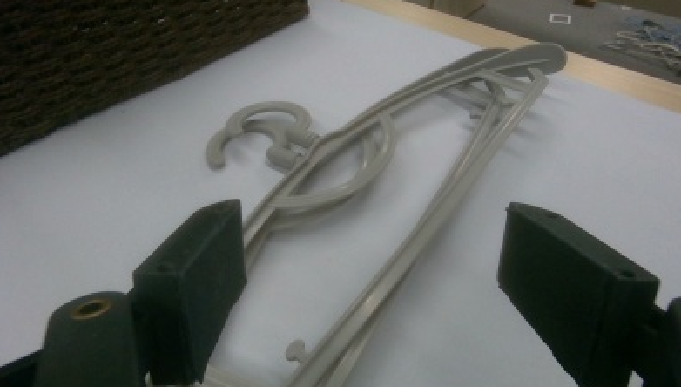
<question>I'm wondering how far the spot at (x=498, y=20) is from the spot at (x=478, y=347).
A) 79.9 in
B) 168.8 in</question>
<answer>A) 79.9 in</answer>
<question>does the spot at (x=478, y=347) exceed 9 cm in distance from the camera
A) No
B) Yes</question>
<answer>B) Yes</answer>
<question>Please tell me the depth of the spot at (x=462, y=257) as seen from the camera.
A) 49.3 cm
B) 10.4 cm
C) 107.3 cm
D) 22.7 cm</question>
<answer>D) 22.7 cm</answer>
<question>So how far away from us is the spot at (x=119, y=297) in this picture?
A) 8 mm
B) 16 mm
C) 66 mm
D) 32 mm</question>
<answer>C) 66 mm</answer>
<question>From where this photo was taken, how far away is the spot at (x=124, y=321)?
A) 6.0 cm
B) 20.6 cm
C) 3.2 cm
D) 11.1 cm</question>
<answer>A) 6.0 cm</answer>
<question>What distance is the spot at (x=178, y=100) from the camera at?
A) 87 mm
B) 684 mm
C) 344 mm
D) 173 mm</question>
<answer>C) 344 mm</answer>
